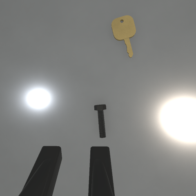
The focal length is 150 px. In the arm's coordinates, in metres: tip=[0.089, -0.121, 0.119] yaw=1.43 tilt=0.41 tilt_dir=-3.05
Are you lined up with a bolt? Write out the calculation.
Bolt: pixel (101, 119)
Where the gripper would land: (96, 121)
Offset right in the image ≈ 0.008 m
Offset up in the image ≈ 0.003 m
Image right, in the arm's axes = (cos(yaw), sin(yaw)) = (cos(1.43), sin(1.43)) = (0.140, 0.990)
Image up, in the arm's axes = (-sin(yaw), cos(yaw)) = (-0.990, 0.140)
Move = offset right × image right + offset up × image up = 0.008 × (0.140, 0.990) + 0.003 × (-0.990, 0.140) = (-0.002, 0.008) m
Target = tip + move = (0.089, -0.121) + (-0.002, 0.008) = (0.087, -0.113) m
Length of the move = √((-0.002)² + 0.008²) = 0.008 m
Lined up (within 0.02 m)? 0.008 < 0.02, so yes
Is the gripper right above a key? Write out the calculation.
Key: pixel (124, 31)
Where the gripper would land: (96, 121)
Offset right in the image ≈ 0.034 m
Offset up in the image ≈ 0.109 m
Image right, in the arm's axes = (cos(yaw), sin(yaw)) = (cos(1.43), sin(1.43)) = (0.140, 0.990)
Image up, in the arm's axes = (-sin(yaw), cos(yaw)) = (-0.990, 0.140)
Move = offset right × image right + offset up × image up = 0.034 × (0.140, 0.990) + 0.109 × (-0.990, 0.140) = (-0.103, 0.049) m
Target = tip + move = (0.089, -0.121) + (-0.103, 0.049) = (-0.014, -0.072) m
Length of the move = √((-0.103)² + 0.049²) = 0.114 m
Lined up (within 0.02 m)? 0.114 ≥ 0.02, so no
